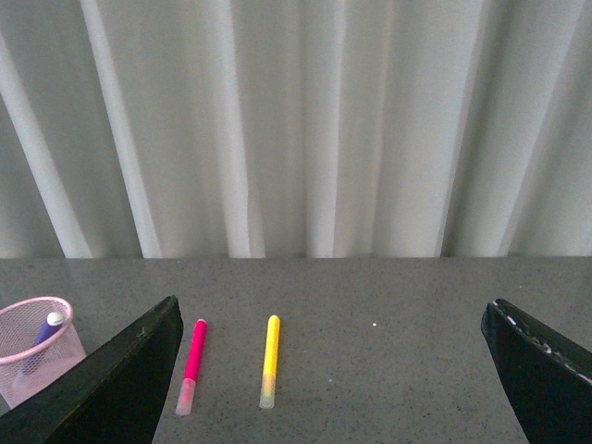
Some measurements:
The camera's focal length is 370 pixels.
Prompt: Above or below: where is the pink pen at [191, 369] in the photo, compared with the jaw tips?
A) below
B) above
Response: A) below

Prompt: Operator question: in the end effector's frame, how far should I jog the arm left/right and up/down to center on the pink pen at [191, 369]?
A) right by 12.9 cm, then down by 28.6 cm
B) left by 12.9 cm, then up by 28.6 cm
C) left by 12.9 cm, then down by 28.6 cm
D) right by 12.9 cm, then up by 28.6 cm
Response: C) left by 12.9 cm, then down by 28.6 cm

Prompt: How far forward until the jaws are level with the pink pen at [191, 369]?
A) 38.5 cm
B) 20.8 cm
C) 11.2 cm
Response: B) 20.8 cm

